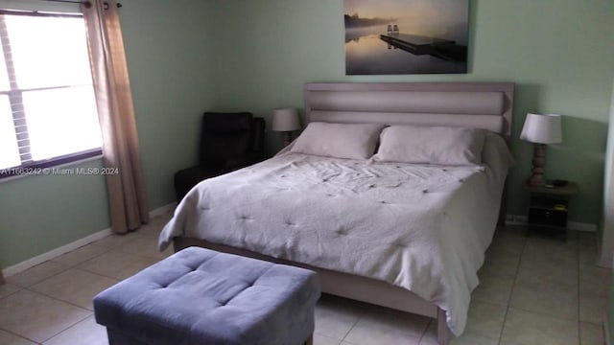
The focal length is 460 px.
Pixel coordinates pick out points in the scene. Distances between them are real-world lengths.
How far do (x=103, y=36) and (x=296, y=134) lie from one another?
1.97 m

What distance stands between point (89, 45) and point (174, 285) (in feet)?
8.04

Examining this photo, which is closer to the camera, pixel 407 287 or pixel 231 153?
pixel 407 287

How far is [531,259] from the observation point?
3184 mm

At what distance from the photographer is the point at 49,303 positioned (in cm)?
285

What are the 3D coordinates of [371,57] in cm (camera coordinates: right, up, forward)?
(58, 104, 410)

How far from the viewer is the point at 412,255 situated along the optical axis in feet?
7.38

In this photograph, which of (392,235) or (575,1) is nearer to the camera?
(392,235)

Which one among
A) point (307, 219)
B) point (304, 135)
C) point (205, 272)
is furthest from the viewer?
point (304, 135)

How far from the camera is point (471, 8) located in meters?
3.66

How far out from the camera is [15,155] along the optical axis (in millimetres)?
3240

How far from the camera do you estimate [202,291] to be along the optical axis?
195 cm

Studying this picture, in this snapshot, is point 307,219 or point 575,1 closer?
point 307,219

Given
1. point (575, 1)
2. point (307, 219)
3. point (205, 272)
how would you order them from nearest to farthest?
point (205, 272) < point (307, 219) < point (575, 1)

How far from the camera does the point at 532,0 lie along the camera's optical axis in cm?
346

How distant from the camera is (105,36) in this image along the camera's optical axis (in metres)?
3.61

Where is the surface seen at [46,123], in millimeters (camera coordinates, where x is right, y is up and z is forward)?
(-1963, 372, 3432)

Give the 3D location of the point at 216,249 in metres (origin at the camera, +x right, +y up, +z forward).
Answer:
(-0.59, -0.50, 2.98)

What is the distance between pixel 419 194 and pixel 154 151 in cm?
271

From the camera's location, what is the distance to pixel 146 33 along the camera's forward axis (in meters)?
4.12

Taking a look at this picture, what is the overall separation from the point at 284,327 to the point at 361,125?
7.98 ft

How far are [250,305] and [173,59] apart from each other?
3257 millimetres

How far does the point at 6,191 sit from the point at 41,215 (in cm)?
33
